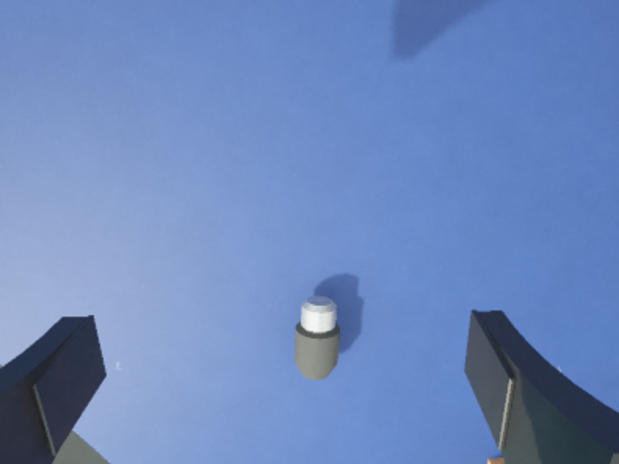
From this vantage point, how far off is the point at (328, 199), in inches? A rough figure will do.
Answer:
About 9 in
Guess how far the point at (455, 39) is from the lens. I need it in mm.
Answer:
About 217 mm
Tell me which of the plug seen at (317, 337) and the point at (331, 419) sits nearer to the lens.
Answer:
The plug seen at (317, 337)
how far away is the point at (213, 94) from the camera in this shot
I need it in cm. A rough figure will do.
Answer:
About 22 cm
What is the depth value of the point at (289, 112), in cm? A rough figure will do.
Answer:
About 22 cm
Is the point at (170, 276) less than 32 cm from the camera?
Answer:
Yes
